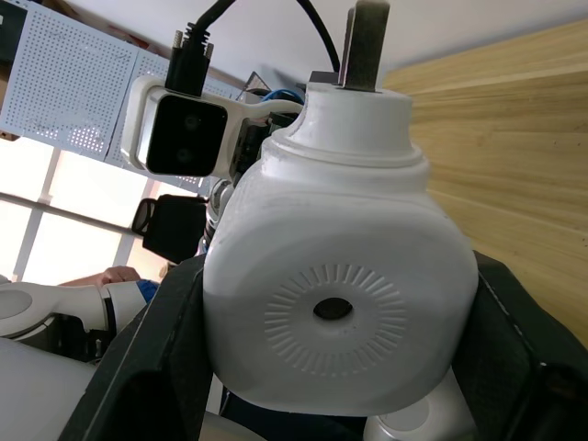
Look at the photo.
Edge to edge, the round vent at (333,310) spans 1.2 inches.
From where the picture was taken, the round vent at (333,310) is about 3.1 inches away.
